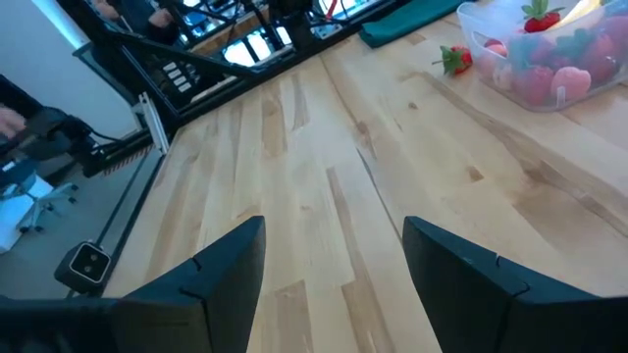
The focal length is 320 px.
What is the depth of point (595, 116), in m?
0.263
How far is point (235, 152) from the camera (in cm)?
52.5
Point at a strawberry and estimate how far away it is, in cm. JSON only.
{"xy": [456, 60], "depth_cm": 39.3}
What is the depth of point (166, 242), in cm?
41.8
